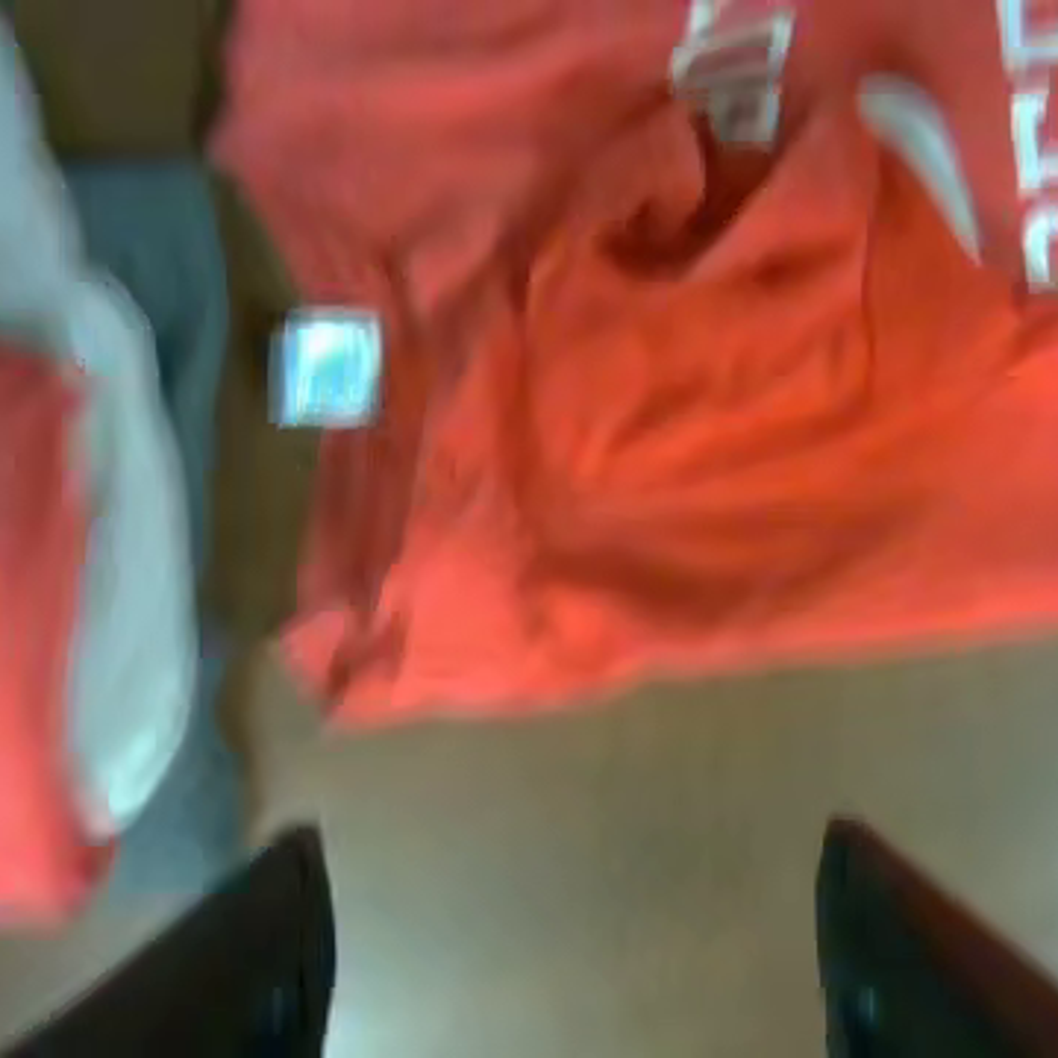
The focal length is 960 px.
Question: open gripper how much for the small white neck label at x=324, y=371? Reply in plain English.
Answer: The real width of the small white neck label at x=324, y=371 is roughly 0.045 meters.

